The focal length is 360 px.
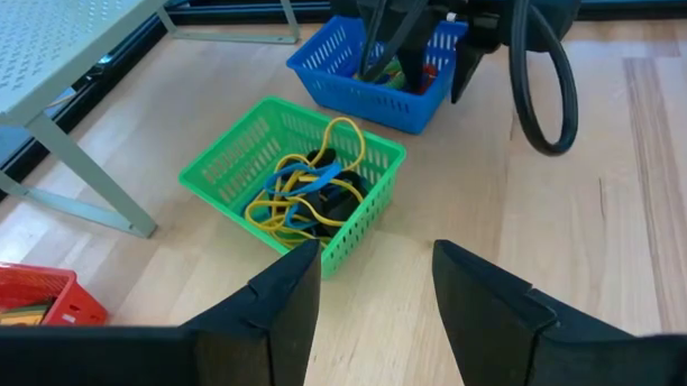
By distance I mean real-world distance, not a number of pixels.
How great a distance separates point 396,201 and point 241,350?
0.273m

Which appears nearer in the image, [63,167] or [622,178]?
[622,178]

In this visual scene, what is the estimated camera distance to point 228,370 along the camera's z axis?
0.043 meters

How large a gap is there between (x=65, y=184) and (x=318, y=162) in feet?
1.037

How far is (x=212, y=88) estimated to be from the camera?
47.0 cm

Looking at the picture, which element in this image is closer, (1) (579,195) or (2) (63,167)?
(1) (579,195)

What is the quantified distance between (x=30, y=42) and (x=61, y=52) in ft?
0.165

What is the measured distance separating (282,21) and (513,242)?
445 millimetres

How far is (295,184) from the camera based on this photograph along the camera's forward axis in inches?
11.59

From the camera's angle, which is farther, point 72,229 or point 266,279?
point 72,229

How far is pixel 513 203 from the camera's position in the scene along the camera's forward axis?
0.951 ft

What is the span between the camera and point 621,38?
0.379 metres

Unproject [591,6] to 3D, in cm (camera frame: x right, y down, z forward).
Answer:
(27.1, -20.5, 39.6)

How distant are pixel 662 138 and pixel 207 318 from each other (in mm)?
380

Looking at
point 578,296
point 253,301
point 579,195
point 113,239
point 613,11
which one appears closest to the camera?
point 253,301

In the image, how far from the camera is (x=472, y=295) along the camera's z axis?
80 millimetres

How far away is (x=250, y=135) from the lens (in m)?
0.333

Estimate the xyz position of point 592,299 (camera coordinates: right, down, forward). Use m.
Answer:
(0.164, 0.070, 0.238)

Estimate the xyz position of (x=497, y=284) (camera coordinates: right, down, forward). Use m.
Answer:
(0.032, 0.019, 0.075)

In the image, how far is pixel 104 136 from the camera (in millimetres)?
453

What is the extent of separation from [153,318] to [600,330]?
1.031ft

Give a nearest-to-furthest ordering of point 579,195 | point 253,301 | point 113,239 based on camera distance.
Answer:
point 253,301 → point 579,195 → point 113,239

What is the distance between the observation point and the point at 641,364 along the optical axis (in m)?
0.040
